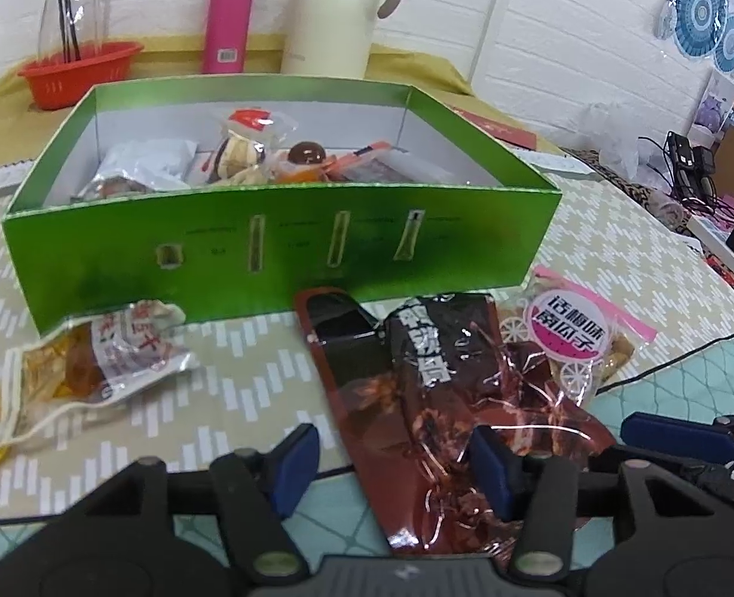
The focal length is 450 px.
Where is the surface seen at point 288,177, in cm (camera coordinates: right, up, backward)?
(-5.0, 7.7, -27.3)

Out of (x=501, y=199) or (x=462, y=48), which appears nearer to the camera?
(x=501, y=199)

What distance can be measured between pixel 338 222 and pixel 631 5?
1069 mm

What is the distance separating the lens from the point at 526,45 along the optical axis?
30.30 inches

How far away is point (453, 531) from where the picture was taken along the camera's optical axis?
0.136 metres

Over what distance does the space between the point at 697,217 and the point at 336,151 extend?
0.780m

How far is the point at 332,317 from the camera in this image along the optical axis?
0.666 ft

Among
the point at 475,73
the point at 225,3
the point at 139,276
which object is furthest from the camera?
the point at 475,73

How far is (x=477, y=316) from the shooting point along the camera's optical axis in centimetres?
20.0

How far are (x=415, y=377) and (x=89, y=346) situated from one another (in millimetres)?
130

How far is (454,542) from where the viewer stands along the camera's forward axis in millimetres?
134

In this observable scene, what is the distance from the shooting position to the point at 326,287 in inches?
8.51

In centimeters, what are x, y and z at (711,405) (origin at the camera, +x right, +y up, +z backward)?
(21.8, -6.6, -21.5)

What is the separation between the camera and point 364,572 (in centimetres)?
5.5

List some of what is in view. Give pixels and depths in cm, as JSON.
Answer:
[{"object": "pink bottle", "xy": [229, 12], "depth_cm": 51.7}, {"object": "pink label", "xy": [570, 329], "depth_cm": 20.0}, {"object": "green box", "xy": [277, 252], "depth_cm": 19.2}, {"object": "dark red snack bag", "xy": [427, 395], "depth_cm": 16.8}]

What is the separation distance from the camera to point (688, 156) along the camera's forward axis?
90.8 centimetres

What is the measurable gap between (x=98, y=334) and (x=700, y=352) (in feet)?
1.192
